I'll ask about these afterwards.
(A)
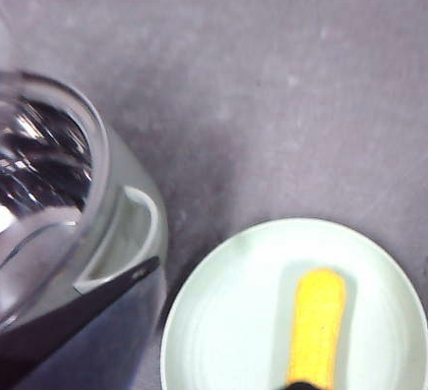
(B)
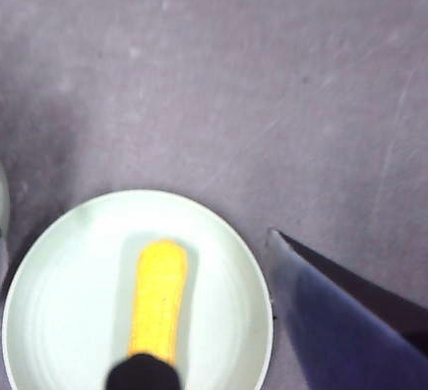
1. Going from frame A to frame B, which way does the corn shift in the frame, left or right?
Left.
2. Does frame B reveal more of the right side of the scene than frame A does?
Yes.
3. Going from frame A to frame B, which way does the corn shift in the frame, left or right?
Left.
